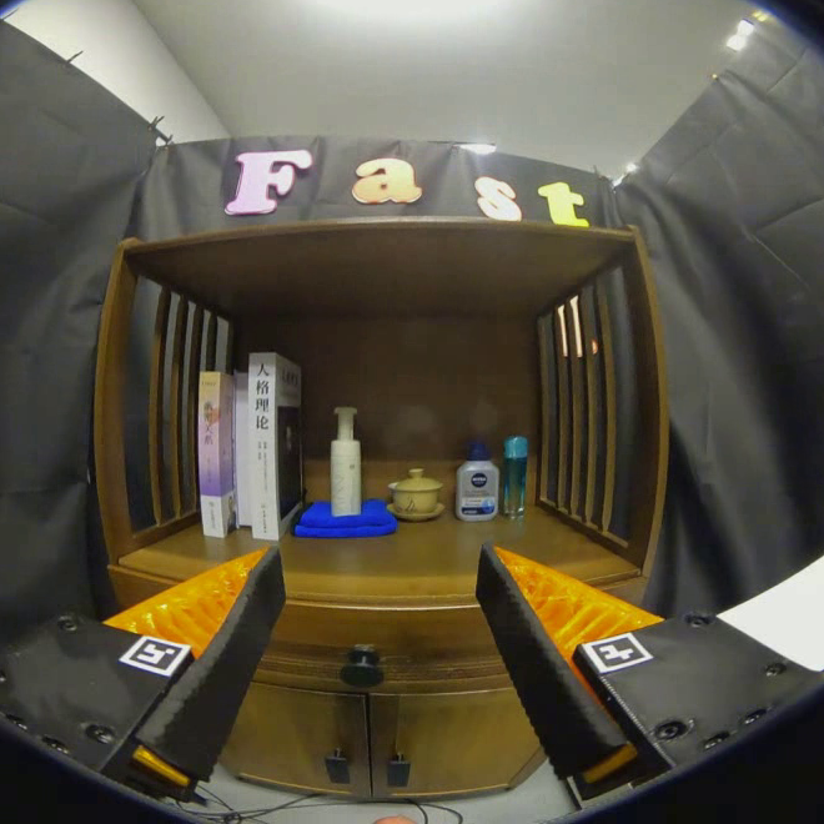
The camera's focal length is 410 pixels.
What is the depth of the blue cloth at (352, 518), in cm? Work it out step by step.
Actual span ≈ 12.4 cm
Edge pixels: (298, 520), (393, 517)
Apparent span = √((393 - 298)² + (520 - 517)²) = 95 px
Depth = focal length · actual span / apparent span = 410 · 12.4 / 95 = 53.5 cm
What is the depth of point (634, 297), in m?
0.35
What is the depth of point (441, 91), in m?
1.91
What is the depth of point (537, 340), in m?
0.66
